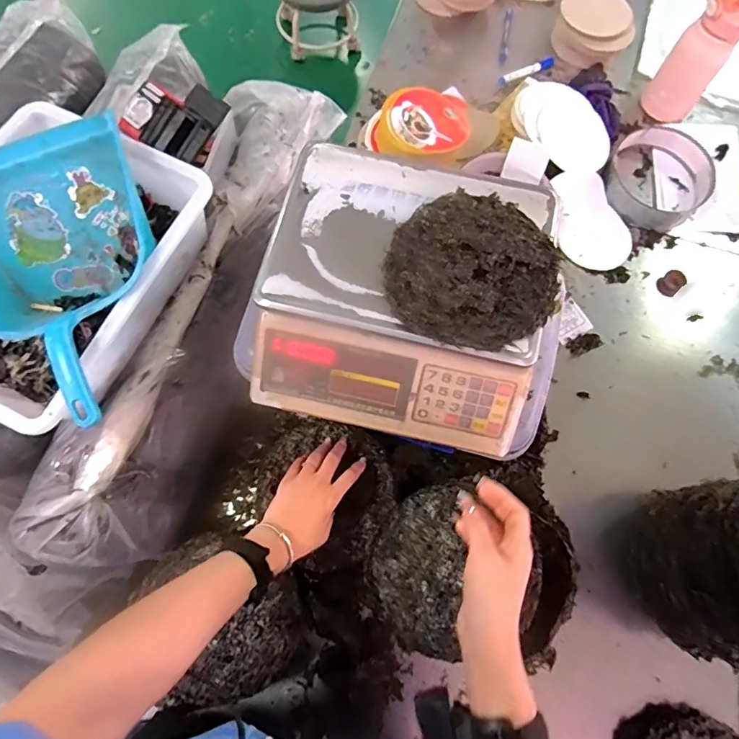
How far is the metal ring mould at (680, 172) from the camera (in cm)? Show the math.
Opposite edges: (604, 179), (715, 179)
Physical size ≈ 20.7 cm
Apparent size = 715 - 604 = 111 px
Focal length ≈ 480 px
Distance from the camera = focal length × physical size / apparent size = 480 × 20.7 / 111 = 89.5 cm
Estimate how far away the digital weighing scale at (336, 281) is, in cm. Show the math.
Opposite edges: (255, 279), (558, 350)
Physical size ≈ 37.6 cm
Apparent size = √((558 - 255)² + (350 - 279)²) = 311 px
Distance from the camera = focal length × physical size / apparent size = 480 × 37.6 / 311 = 58.0 cm
